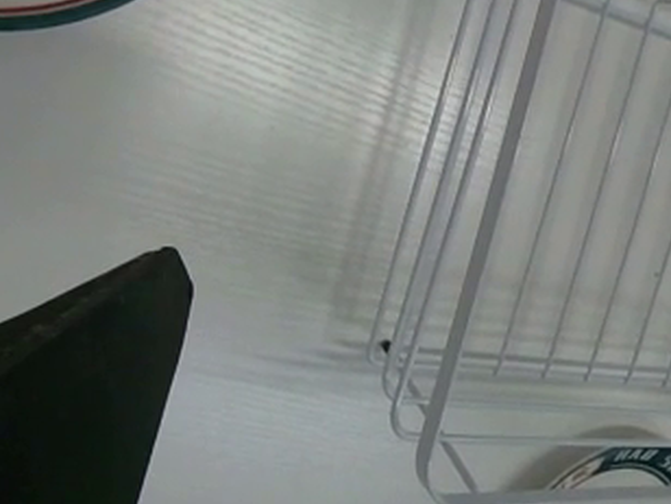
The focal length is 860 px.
How much more distant than the point at (240, 300) is the point at (552, 476)? (Unit: mm) Format: JSON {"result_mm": 99}
How much more distant than the point at (214, 81) is the point at (565, 435)? (Unit: mm) Format: JSON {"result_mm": 128}
Range to the rack at (523, 88)? (Unit: mm) Format: JSON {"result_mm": 412}
is the point at (345, 315) further away than 200 millimeters from cam
Format: JSON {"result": true}
How far away from the viewer does the point at (410, 73) sit? (Unit: mm) Format: JSON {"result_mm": 394}
